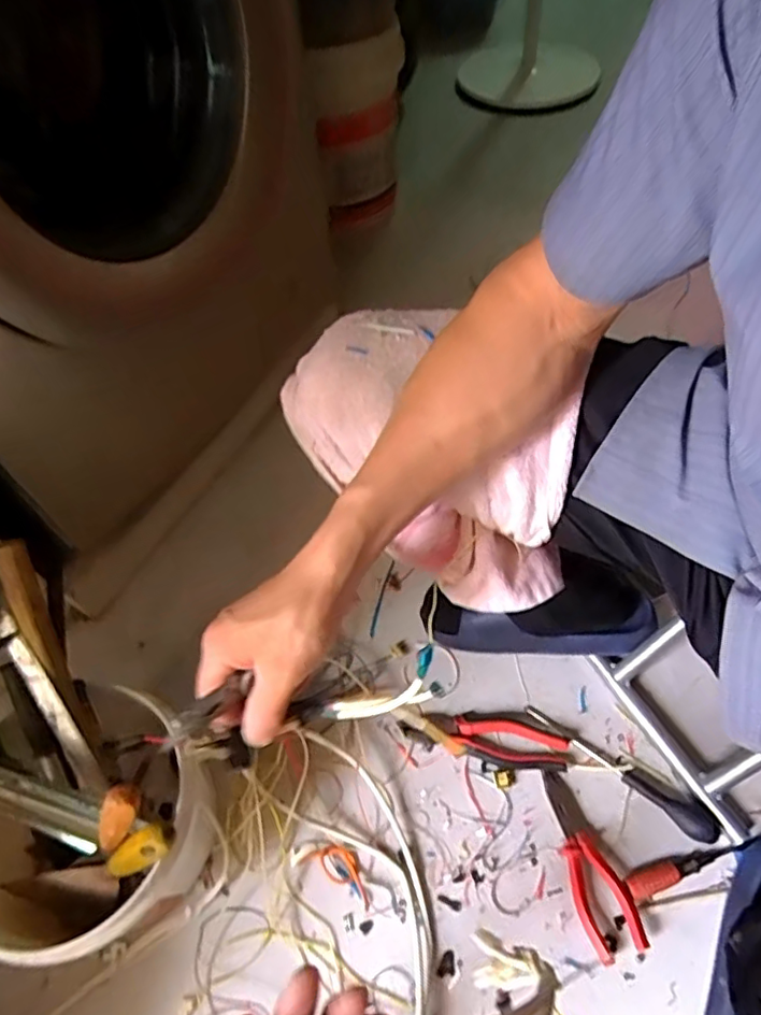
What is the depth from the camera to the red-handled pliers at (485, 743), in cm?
71.5
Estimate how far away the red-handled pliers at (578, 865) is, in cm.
63.6
